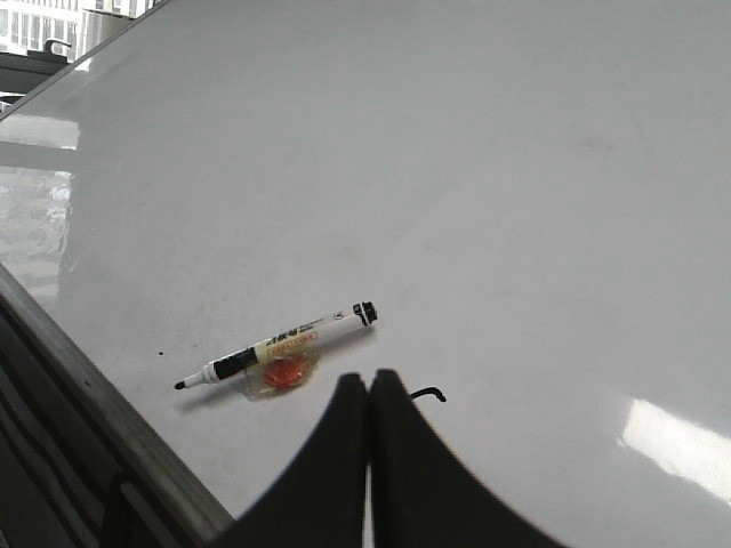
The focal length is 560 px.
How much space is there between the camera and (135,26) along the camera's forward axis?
87.0 centimetres

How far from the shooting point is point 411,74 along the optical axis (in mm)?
546

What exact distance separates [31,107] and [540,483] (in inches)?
32.37

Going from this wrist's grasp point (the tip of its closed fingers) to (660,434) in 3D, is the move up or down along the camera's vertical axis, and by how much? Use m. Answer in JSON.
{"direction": "down", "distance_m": 0.053}

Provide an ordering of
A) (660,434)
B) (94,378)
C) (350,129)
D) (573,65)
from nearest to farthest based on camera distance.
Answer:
(660,434) → (94,378) → (573,65) → (350,129)

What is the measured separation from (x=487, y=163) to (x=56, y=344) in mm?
373

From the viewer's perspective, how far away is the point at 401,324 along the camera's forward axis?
368mm

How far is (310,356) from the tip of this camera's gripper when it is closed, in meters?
0.255

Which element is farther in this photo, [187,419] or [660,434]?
[187,419]

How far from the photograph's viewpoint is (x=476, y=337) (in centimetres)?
34.4

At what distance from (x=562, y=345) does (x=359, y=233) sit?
17.7cm

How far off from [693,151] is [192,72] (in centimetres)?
57.1

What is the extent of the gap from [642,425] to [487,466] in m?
0.080

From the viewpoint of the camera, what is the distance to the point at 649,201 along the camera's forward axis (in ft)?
1.205

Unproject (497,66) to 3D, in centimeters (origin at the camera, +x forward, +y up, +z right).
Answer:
(51.1, 17.8, 11.5)

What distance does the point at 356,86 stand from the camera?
1.856 feet

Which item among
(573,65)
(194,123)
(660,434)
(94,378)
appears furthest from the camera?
(194,123)

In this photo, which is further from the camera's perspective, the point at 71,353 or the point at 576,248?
the point at 71,353

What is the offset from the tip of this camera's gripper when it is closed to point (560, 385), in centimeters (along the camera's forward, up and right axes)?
(19.2, -3.6, 10.4)

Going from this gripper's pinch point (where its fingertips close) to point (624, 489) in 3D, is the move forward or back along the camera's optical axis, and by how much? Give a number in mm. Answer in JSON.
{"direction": "forward", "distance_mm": 150}

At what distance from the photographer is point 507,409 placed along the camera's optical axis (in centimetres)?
30.9

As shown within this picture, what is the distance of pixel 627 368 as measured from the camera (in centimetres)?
30.3

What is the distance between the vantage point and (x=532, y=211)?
0.392 metres

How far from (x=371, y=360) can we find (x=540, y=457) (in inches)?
4.61

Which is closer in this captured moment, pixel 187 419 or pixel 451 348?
pixel 451 348

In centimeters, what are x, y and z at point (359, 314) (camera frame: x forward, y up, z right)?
(35.9, -3.4, -0.7)

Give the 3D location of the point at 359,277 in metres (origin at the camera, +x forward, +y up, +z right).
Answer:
(0.405, -0.011, -0.008)
